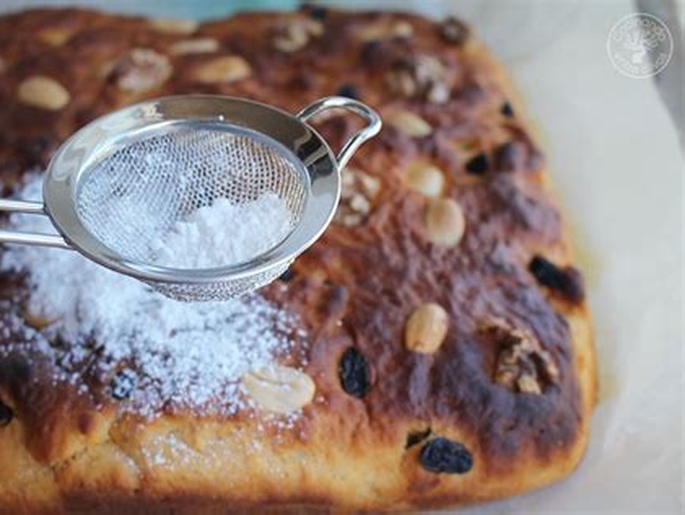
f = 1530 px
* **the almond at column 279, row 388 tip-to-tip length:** 2.0cm
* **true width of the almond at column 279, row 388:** 1.2cm
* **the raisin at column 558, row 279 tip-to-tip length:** 1.9cm
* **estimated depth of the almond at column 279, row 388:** 41.7cm
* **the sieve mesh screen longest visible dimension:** 6.1cm
